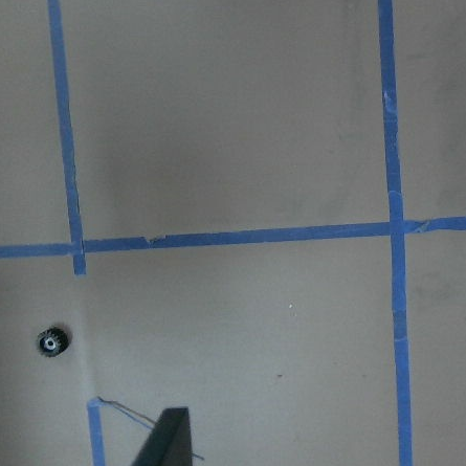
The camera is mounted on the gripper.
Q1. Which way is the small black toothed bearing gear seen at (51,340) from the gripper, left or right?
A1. Left

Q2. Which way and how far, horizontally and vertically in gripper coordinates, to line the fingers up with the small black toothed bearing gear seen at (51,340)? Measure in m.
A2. Left by 0.208 meters, down by 0.046 meters

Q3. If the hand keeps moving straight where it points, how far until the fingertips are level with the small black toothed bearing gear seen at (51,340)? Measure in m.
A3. Approx. 0.219 meters

